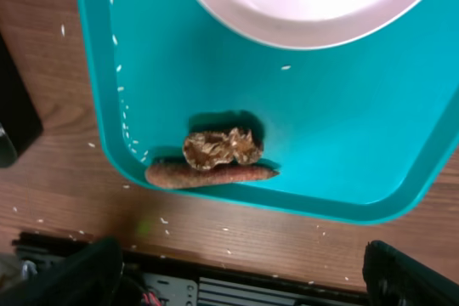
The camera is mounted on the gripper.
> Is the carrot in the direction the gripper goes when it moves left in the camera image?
Yes
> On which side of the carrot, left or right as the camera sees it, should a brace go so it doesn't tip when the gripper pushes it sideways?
Left
